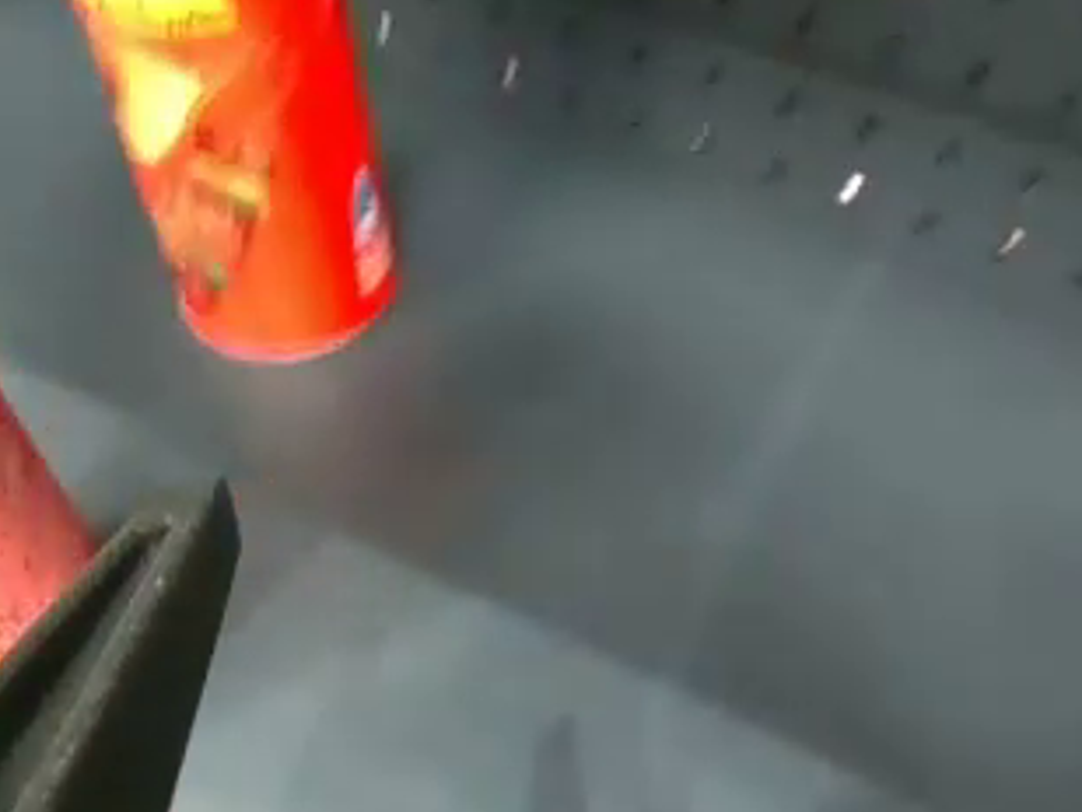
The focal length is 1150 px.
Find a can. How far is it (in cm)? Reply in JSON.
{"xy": [211, 1], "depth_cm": 26.4}
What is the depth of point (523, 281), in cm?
37.2
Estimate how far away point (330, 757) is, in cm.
28.3
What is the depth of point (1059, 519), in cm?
32.6
